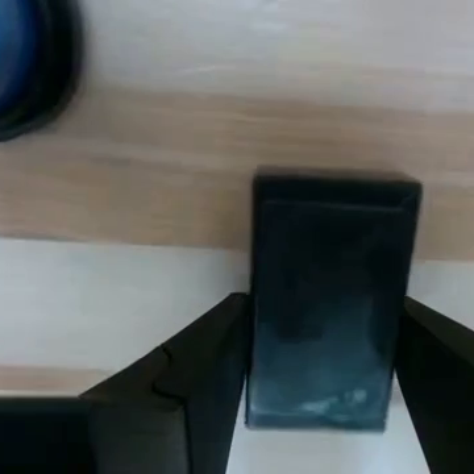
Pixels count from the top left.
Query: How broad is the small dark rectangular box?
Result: 0.033 meters
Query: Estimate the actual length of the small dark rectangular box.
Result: 0.059 meters
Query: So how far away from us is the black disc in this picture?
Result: 0.087 meters
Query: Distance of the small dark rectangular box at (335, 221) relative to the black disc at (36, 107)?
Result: 0.065 meters
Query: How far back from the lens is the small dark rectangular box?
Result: 0.088 meters
